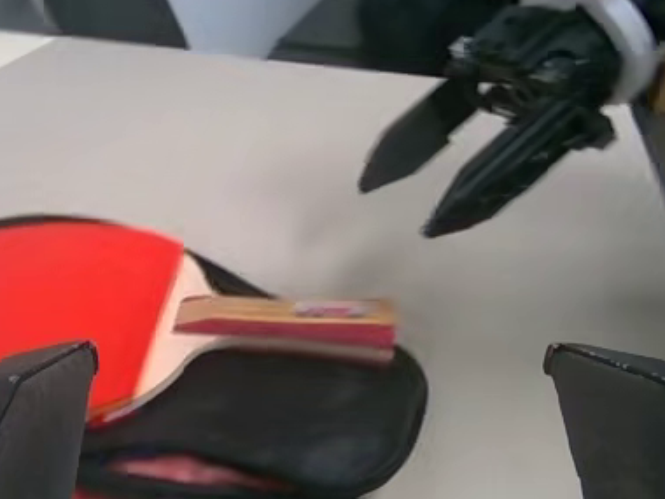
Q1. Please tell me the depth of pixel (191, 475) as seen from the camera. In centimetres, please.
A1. 24.2 centimetres

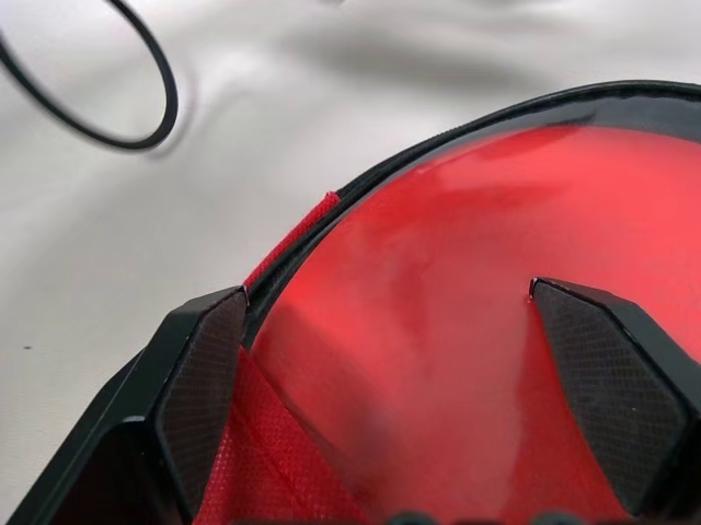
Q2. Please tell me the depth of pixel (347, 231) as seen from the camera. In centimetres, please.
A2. 12.1 centimetres

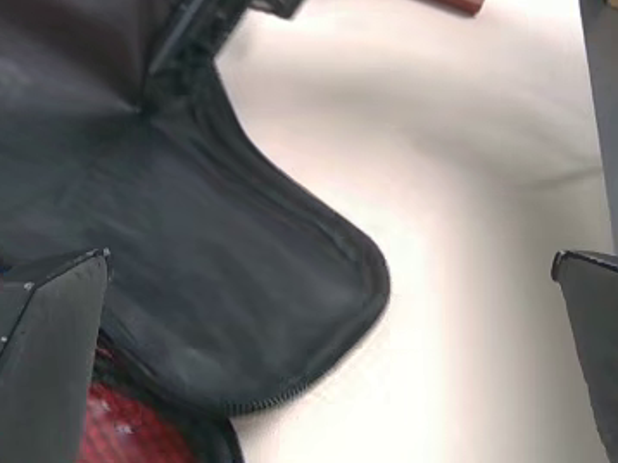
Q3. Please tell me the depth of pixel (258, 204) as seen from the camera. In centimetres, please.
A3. 27.9 centimetres

